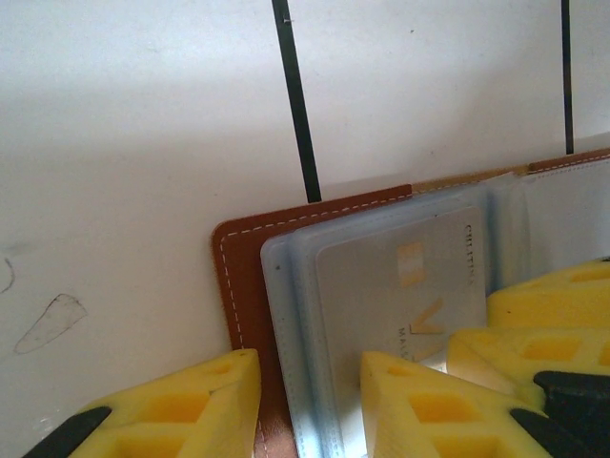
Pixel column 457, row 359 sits 9.5 centimeters from the camera.
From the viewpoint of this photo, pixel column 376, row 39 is 10.0 centimeters away.
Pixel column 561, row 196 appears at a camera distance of 12.7 centimeters.
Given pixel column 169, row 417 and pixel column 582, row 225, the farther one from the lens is pixel column 582, row 225.
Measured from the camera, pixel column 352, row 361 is 9.4 centimeters away.
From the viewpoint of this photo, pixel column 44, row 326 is 8.0 centimeters away.
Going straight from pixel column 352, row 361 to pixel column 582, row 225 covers 10.3 centimeters.
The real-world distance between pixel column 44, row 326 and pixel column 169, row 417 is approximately 3.4 centimeters.
